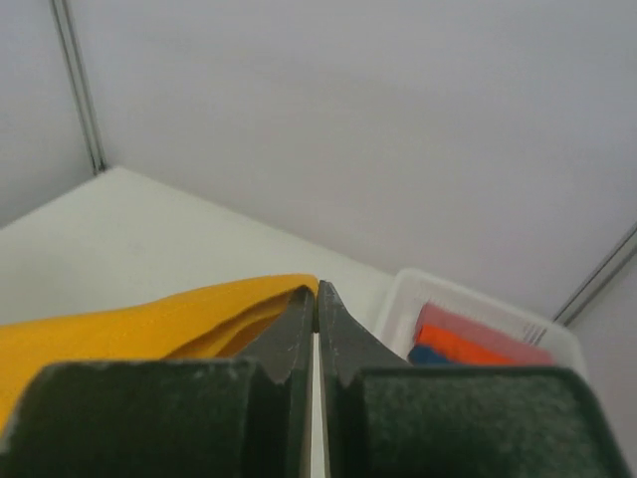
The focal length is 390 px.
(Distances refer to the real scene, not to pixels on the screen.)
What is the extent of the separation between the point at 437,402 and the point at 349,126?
746 millimetres

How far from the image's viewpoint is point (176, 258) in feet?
2.71

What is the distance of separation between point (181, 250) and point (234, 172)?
0.22 m

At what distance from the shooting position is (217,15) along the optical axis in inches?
28.18

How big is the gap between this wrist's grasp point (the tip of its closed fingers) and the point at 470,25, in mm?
587

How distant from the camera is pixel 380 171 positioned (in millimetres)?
765

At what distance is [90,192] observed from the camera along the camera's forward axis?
0.94 m

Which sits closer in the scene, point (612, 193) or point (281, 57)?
point (612, 193)

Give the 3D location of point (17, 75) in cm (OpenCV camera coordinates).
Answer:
(-63.6, -35.5, 80.9)

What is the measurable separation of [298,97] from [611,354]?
69.3cm

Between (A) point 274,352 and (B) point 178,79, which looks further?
(B) point 178,79

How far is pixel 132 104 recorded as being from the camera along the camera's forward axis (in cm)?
92.2

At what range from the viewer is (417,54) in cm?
62.0

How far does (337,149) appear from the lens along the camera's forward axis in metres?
0.78

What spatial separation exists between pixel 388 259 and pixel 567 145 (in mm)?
408

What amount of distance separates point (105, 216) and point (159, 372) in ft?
3.23

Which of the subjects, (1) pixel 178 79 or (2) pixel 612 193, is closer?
(2) pixel 612 193

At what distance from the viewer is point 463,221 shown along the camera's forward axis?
2.477ft

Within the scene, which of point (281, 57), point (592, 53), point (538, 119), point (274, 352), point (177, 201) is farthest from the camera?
point (177, 201)

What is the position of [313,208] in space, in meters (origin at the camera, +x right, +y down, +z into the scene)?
(-0.015, -0.081, 0.884)

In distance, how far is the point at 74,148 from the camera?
99.5cm

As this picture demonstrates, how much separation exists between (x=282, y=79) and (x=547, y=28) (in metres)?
0.44

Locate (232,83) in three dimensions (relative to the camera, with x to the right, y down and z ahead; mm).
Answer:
(-177, -327, 784)

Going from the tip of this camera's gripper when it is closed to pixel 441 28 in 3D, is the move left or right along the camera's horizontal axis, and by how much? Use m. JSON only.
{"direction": "right", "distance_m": 0.187}

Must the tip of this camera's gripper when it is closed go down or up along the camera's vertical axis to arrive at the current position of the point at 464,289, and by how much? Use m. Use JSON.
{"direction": "down", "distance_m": 0.071}

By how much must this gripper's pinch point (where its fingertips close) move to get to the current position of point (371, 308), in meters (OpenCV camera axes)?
(0.110, 0.115, 0.661)

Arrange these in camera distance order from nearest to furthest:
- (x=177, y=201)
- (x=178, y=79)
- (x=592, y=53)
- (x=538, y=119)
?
(x=592, y=53) < (x=538, y=119) < (x=178, y=79) < (x=177, y=201)
